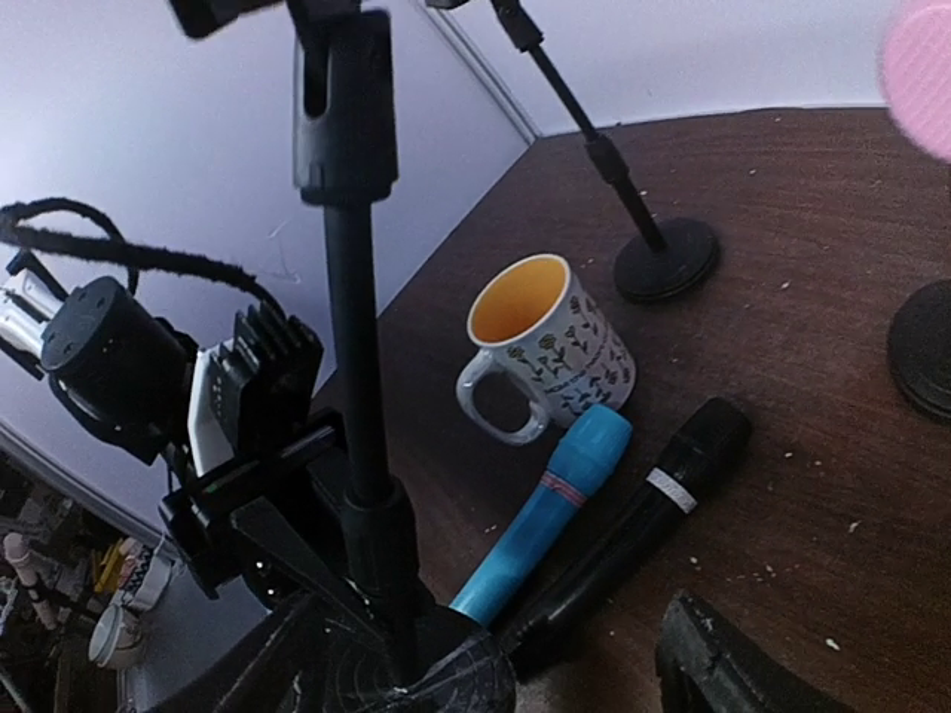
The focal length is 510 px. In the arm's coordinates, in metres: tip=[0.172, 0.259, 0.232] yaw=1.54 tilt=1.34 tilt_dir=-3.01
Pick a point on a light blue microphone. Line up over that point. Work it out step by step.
Light blue microphone: pixel (589, 452)
Going straight down, the gripper lands at: (724, 704)
Offset right in the picture: about -0.042 m
Offset up in the picture: about 0.179 m
Picture right, in the arm's axes = (cos(yaw), sin(yaw)) = (cos(1.54), sin(1.54)) = (0.031, 1.000)
Picture up, in the arm's axes = (-sin(yaw), cos(yaw)) = (-1.000, 0.031)
Move = offset right * picture right + offset up * picture up = -0.042 * (0.031, 1.000) + 0.179 * (-1.000, 0.031) = (-0.180, -0.036) m
New position = tip + move = (0.172, 0.259) + (-0.180, -0.036) = (-0.008, 0.223) m
Length of the move = sqrt((-0.180)^2 + (-0.036)^2) = 0.184 m
Already lined up (within 0.02 m)? 0.184 >= 0.02, so no
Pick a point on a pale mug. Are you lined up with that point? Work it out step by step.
Pale mug: pixel (540, 333)
Going straight down, the gripper lands at: (724, 704)
Offset right in the picture: about -0.030 m
Offset up in the picture: about 0.223 m
Picture right, in the arm's axes = (cos(yaw), sin(yaw)) = (cos(1.54), sin(1.54)) = (0.031, 1.000)
Picture up, in the arm's axes = (-sin(yaw), cos(yaw)) = (-1.000, 0.031)
Move = offset right * picture right + offset up * picture up = -0.030 * (0.031, 1.000) + 0.223 * (-1.000, 0.031) = (-0.224, -0.023) m
New position = tip + move = (0.172, 0.259) + (-0.224, -0.023) = (-0.052, 0.236) m
Length of the move = sqrt((-0.224)^2 + (-0.023)^2) = 0.225 m
Lined up (within 0.02 m)? 0.225 >= 0.02, so no
